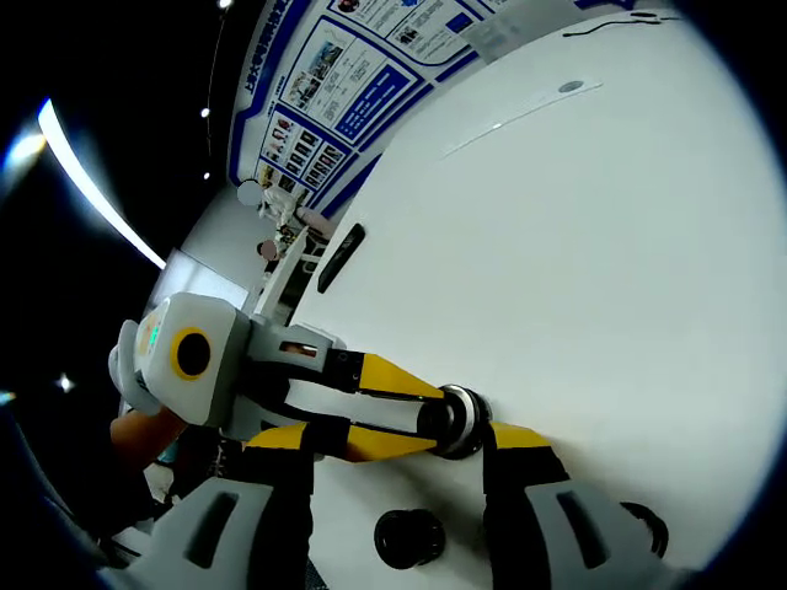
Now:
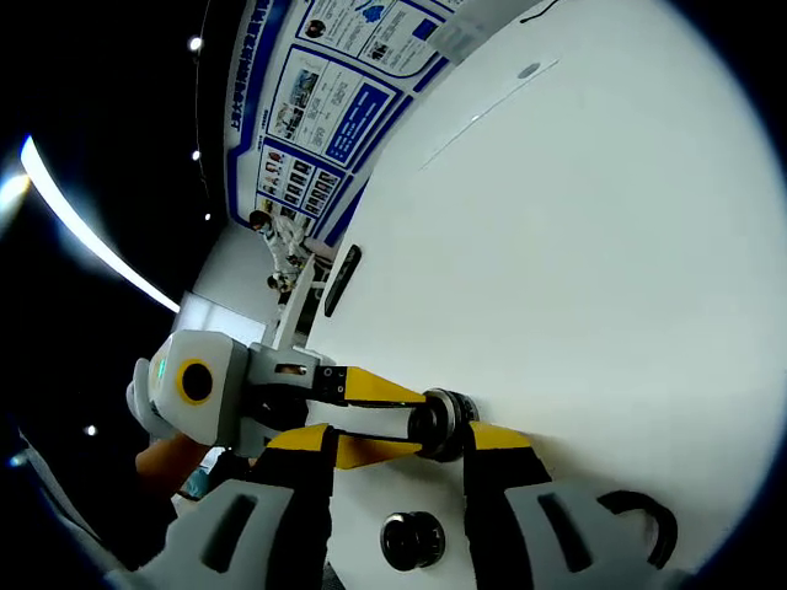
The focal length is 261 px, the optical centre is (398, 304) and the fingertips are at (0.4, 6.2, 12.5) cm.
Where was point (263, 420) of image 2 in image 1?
[261, 401]
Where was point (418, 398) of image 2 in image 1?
[436, 394]
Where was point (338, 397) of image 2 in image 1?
[352, 385]
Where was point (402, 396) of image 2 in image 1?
[421, 390]
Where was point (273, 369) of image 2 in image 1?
[277, 346]
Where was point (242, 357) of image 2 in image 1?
[244, 329]
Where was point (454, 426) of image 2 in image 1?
[472, 424]
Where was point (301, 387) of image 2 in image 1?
[310, 370]
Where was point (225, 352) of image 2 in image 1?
[227, 322]
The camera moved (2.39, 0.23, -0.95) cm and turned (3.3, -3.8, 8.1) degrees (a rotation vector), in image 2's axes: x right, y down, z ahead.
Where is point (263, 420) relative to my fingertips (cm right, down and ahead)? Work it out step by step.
Same point in image 1: (261, 401)
Lens distortion: too large to triangulate
Depth ≈ 14.7 cm
Right of the camera ≈ -9.1 cm
Down from the camera ≈ 7.9 cm
Offset = (right, down, depth) - fingertips = (-9.1, 7.9, 14.7) - (0.4, 6.2, 12.5) = (-9.5, 1.7, 2.2) cm
Between the fingers? no
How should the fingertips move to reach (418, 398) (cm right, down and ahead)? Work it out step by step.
Same point in image 1: (436, 394)
Lens distortion: small
Without the rotation = (436, 394) rotated by (-3.3, 3.8, -8.1) degrees = (469, 405)
Parallax in x = 469 - 418 = 51 px
Pixels from centre = 469 - 398 = 71 px
Depth = (focal length × move right - pixels from centre × move ahead) / parallax = (261 × 2.39 - 71 × (-0.95)) / 51 = (623.79 - (-67.45)) / 51 = 691.24 / 51 = 13.6 cm
Right of the camera ≈ 1.1 cm
Down from the camera ≈ 5.2 cm
Offset = (right, down, depth) - fingertips = (1.1, 5.2, 13.6) - (0.4, 6.2, 12.5) = (0.7, -1.0, 1.1) cm
Between the fingers? maybe
